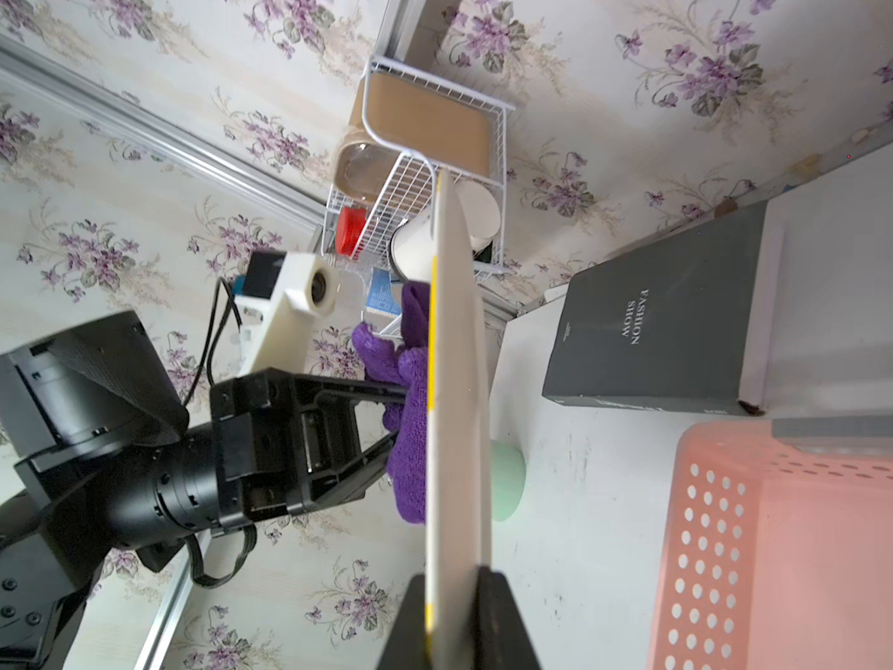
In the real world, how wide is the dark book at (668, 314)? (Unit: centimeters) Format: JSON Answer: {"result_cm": 17.8}
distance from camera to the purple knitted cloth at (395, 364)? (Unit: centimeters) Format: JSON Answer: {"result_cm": 22.9}
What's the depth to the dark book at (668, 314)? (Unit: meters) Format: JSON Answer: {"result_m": 0.435}
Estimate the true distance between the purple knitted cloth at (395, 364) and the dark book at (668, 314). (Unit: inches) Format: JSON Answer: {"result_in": 12.9}
